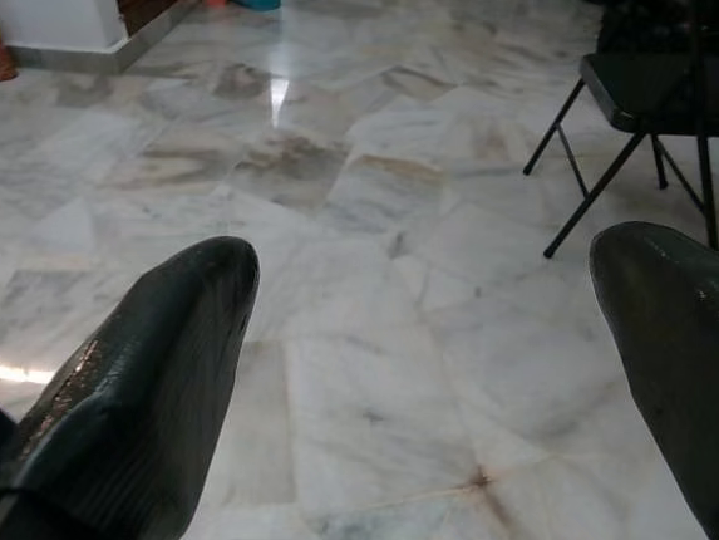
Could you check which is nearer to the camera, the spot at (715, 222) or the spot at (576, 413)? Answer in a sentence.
The spot at (576, 413) is in front.
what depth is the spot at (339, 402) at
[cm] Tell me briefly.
About 90.1 cm from the camera.
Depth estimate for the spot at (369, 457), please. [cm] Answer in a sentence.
It's 83.3 cm away.
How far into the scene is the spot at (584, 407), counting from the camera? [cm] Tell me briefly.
Roughly 90.3 cm from the viewpoint.
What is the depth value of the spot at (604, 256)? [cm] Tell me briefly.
Looks like 9.9 cm.
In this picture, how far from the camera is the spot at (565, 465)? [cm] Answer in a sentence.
The depth is 83.1 cm.
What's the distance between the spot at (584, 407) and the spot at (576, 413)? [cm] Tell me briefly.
~2.1 cm
